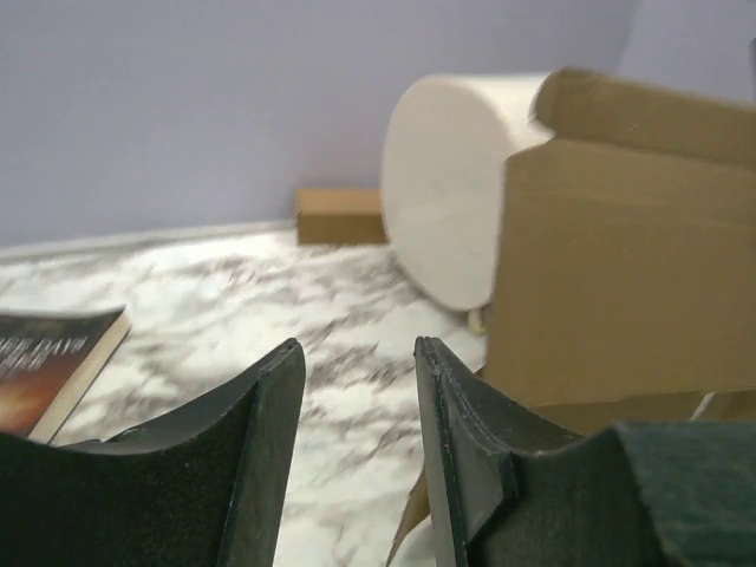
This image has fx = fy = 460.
Q: Would pulling the book toward the white cylinder at (455, 126) mean dragging it to the right in the image?
A: no
B: yes
A: B: yes
Q: With y measured downward from the top of the image, whose center has the higher y number, the book or the white cylinder at (455, 126)?
A: the book
B: the white cylinder
A: A: the book
Q: The gripper is over the book and must go to the white cylinder at (455, 126). Which way across the image should it move, right or left?
A: left
B: right
A: B: right
Q: A horizontal line sweeps up the photo from the bottom edge. Which of the white cylinder at (455, 126) or the book does it touch first?
A: the book
B: the white cylinder
A: A: the book
